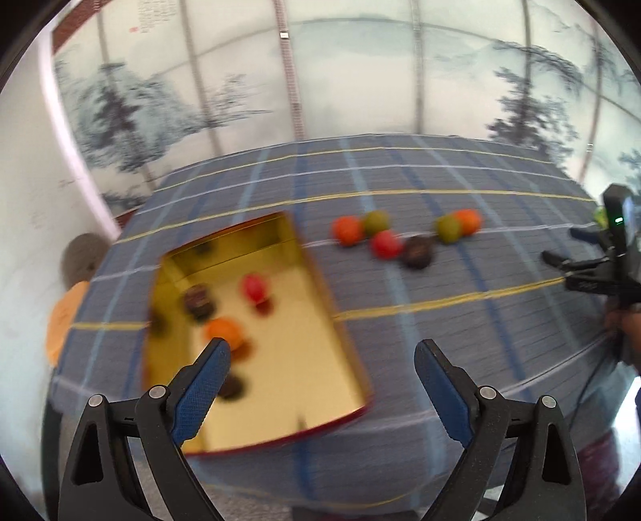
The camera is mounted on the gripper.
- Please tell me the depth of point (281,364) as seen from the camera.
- 21.1 cm
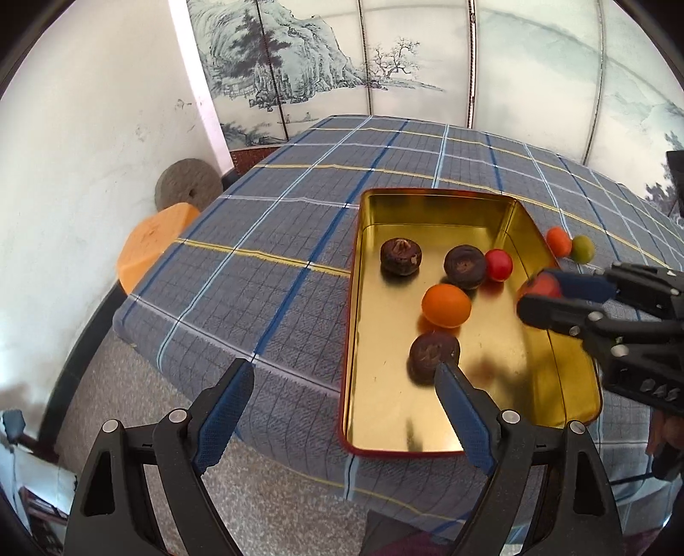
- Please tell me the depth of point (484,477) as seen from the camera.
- 12.6 cm
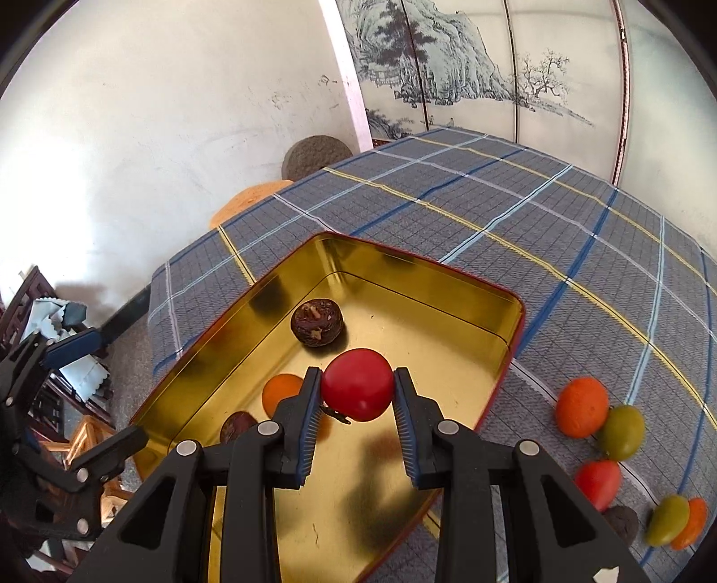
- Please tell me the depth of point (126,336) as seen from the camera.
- 131.1 cm
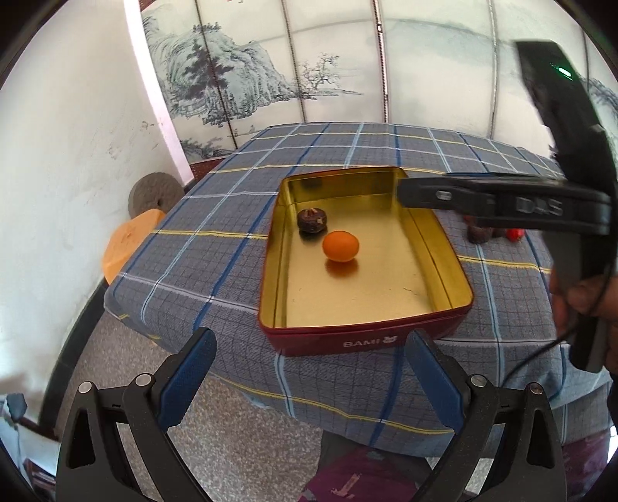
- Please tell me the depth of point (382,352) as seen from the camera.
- 19.1 cm
